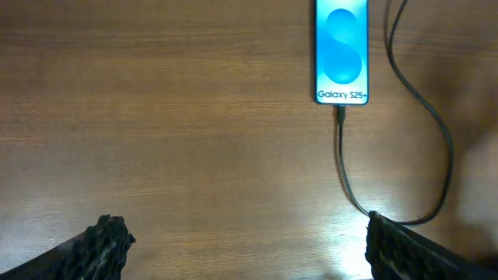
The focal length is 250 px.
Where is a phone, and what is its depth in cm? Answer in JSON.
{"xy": [341, 23], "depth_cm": 33.6}
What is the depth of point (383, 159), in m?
0.352
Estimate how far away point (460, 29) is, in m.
0.375
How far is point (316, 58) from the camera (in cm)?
33.3
